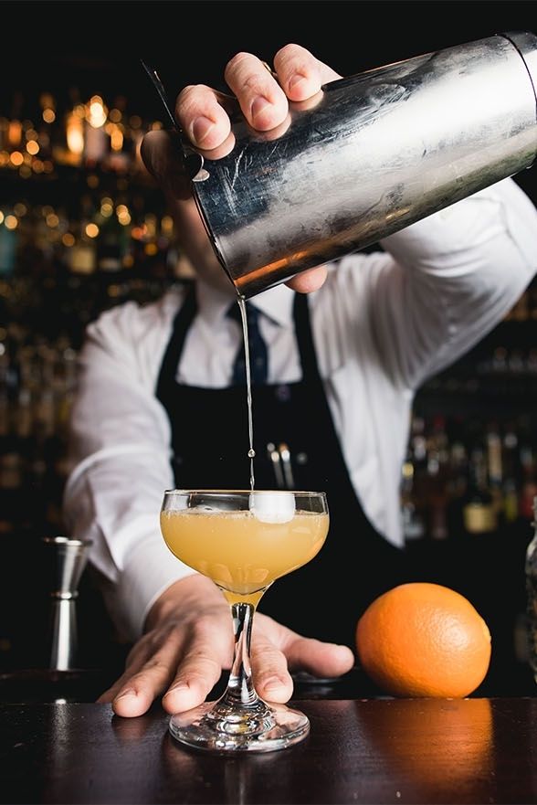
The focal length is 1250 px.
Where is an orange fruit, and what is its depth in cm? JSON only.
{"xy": [424, 641], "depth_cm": 80.5}
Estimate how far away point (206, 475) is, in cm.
127.2
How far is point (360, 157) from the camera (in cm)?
74.9
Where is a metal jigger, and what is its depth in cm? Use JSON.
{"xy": [65, 598], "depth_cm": 92.9}
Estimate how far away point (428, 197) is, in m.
0.773
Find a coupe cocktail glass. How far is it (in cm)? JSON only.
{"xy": [243, 578], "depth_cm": 77.1}
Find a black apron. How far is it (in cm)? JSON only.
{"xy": [313, 470], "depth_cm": 127.8}
